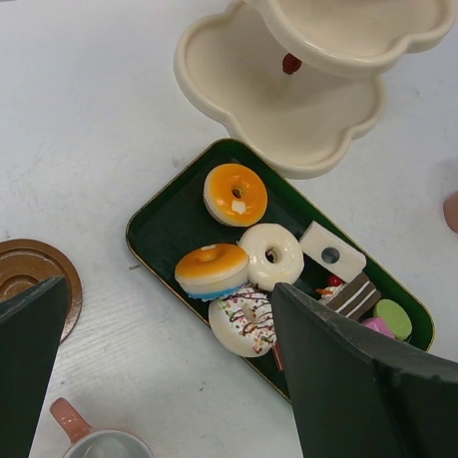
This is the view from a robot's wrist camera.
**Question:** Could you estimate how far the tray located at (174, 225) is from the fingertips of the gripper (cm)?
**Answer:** Something like 26.2 cm.

